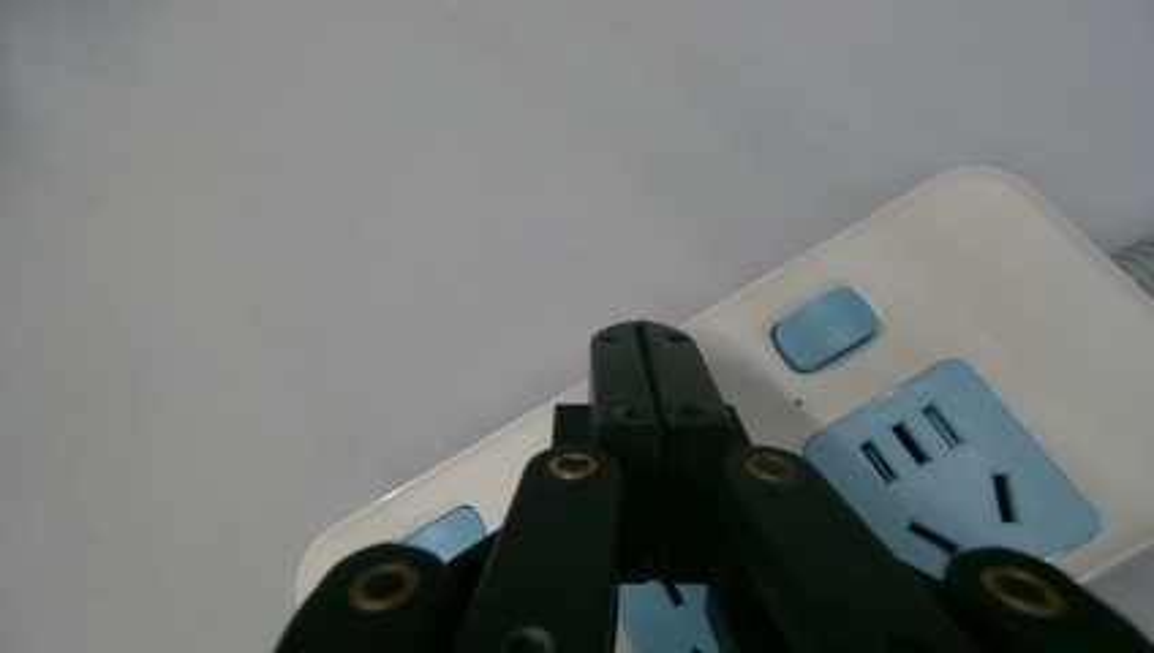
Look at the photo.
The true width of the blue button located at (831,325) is 1 cm.
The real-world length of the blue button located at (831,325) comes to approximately 2 cm.
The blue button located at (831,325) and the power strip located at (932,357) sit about 2 cm from each other.
